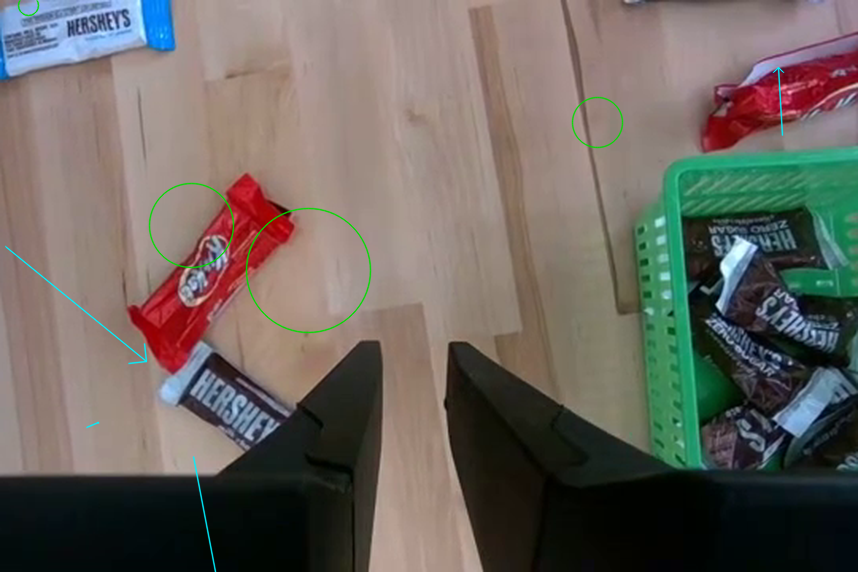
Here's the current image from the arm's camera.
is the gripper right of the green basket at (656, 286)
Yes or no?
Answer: no
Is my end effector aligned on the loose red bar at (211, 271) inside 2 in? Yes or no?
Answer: no
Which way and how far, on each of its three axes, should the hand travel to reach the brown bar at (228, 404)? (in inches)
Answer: 3.1 to the left, 3.1 down, 4.1 forward
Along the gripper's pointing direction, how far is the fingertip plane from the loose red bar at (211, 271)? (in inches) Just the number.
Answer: 4.9
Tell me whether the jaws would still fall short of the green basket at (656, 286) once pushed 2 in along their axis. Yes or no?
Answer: yes
